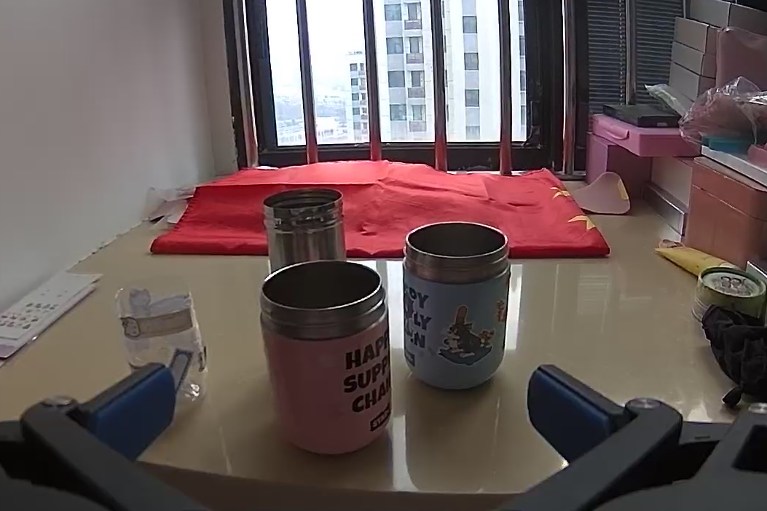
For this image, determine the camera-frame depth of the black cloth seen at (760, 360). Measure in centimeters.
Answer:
33.3 cm.
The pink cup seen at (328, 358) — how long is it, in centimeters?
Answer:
13.4 cm.
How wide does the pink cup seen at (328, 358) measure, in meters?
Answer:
0.078 m.
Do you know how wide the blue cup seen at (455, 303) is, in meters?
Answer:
0.079 m.
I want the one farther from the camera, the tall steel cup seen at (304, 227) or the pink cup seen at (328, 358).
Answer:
The tall steel cup.
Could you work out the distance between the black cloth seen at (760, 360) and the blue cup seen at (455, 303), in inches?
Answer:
10.1 in.
